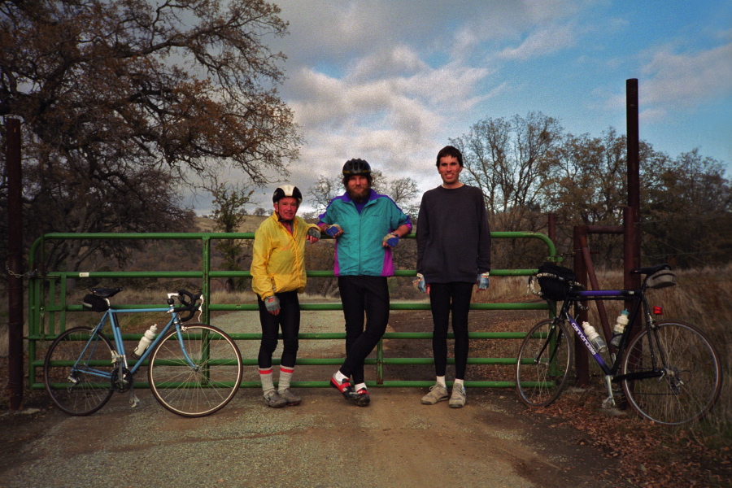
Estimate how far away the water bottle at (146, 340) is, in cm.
493.0
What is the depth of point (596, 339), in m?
4.664
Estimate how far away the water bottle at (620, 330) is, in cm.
459.0
